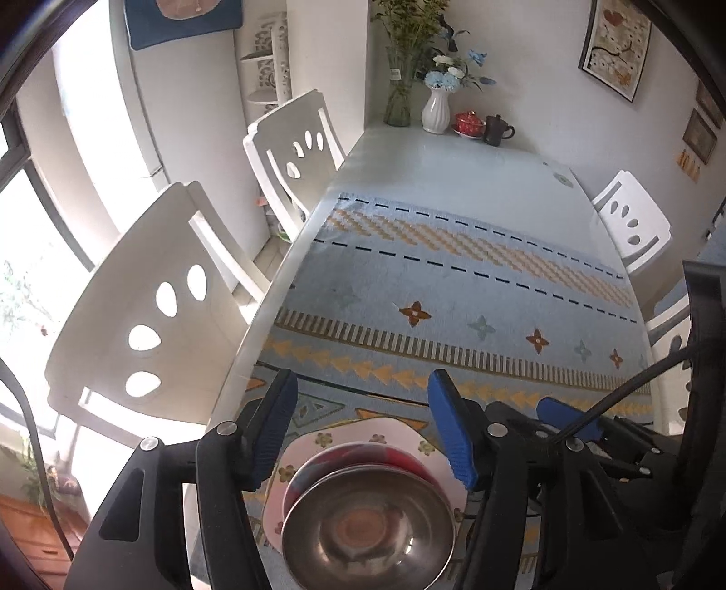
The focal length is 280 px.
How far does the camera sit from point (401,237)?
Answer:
Point (401,237) sits 46.9 centimeters from the camera.
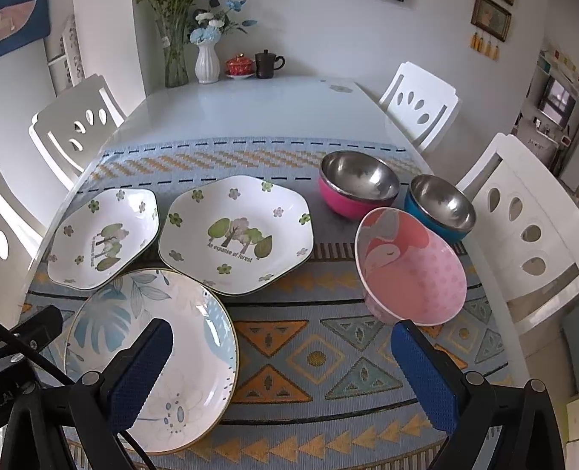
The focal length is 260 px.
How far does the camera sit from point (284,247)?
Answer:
Point (284,247) sits 32.3 centimeters from the camera.
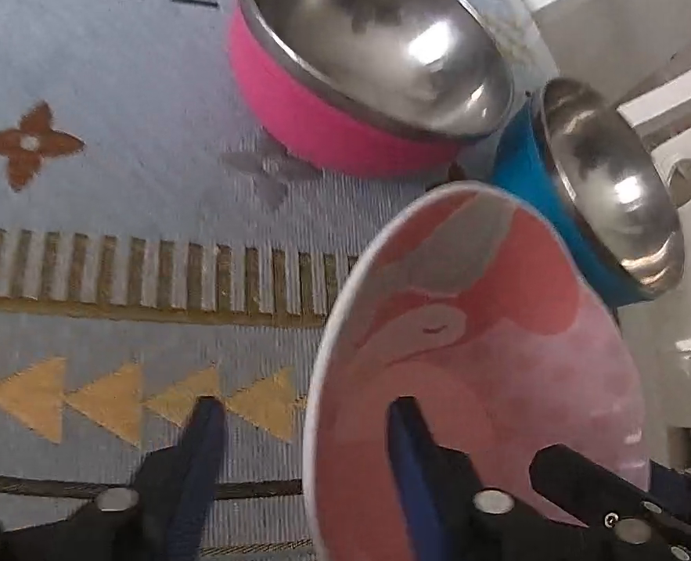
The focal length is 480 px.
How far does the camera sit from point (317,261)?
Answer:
Point (317,261) sits 18.8 centimeters from the camera.
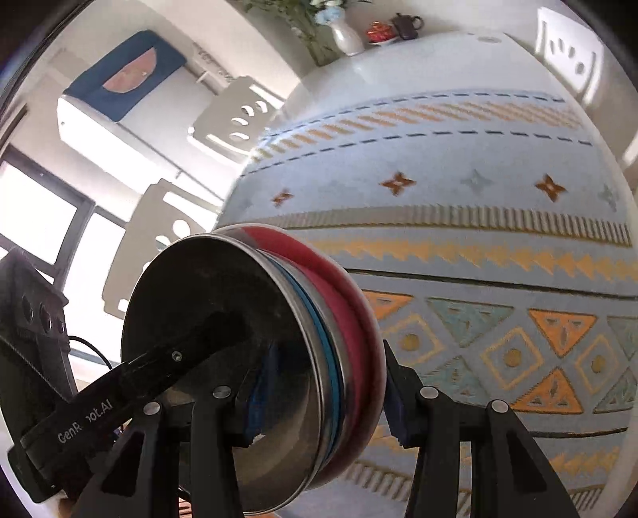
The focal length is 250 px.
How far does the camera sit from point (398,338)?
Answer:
Point (398,338) sits 21.9 centimeters from the camera.
